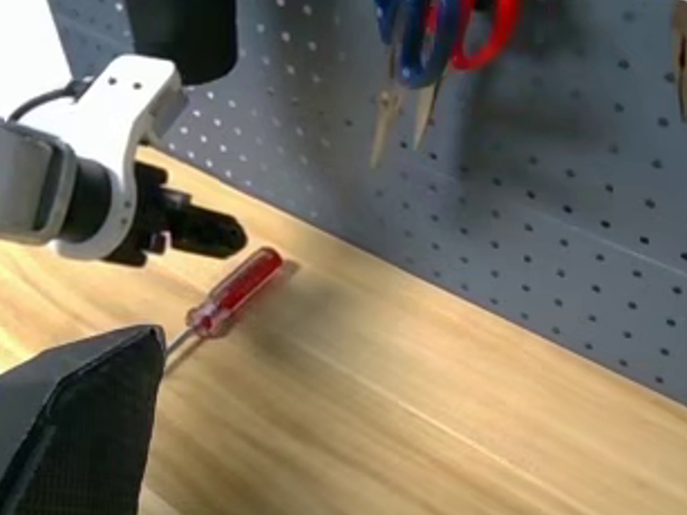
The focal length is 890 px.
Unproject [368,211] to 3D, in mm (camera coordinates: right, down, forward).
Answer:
(19, -34, 670)

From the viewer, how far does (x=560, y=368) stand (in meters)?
0.554

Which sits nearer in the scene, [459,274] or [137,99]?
[137,99]

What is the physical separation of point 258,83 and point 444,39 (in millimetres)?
274

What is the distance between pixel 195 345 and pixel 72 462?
1.780ft

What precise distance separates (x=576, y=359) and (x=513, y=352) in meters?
0.040

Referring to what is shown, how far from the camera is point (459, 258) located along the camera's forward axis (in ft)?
2.059

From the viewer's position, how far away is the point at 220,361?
59.8 cm

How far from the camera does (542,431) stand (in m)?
0.519

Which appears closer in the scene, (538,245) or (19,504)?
(19,504)

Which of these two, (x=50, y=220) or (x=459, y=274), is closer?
(x=50, y=220)

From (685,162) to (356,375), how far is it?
0.800 feet

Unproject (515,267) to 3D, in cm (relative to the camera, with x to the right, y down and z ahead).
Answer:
(11.5, 0.7, 58.7)

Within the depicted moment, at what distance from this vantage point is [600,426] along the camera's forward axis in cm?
51.6

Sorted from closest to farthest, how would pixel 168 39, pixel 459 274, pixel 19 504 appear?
1. pixel 19 504
2. pixel 168 39
3. pixel 459 274

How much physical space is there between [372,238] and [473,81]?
195 millimetres

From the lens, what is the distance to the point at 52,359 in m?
0.086

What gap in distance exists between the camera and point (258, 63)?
2.134 ft

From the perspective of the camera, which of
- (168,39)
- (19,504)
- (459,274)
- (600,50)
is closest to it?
(19,504)

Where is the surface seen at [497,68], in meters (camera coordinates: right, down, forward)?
(0.086, -0.105, 0.492)

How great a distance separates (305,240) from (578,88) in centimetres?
27.5

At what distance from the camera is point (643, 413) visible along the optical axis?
0.518 metres

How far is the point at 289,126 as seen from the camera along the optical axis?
0.673 m
